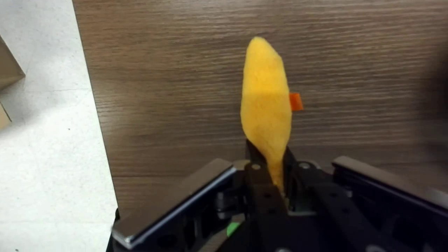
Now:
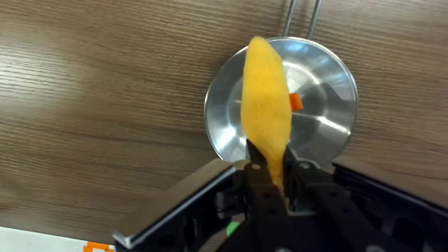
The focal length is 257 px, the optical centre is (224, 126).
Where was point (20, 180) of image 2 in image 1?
hidden
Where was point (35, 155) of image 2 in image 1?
hidden
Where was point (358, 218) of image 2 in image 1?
on the gripper
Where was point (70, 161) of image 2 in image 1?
hidden
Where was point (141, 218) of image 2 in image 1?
on the gripper
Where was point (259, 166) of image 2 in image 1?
on the gripper
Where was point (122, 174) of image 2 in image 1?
hidden
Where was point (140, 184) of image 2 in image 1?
hidden
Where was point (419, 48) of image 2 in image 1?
out of view
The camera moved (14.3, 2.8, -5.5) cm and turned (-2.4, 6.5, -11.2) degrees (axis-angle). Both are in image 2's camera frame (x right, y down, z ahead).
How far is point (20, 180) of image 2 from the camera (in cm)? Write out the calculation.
In image 1: hidden, so can't triangulate
Depth by eye: about 31.8 cm
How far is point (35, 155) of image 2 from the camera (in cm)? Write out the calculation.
In image 1: hidden, so can't triangulate
Depth by eye: about 30.5 cm
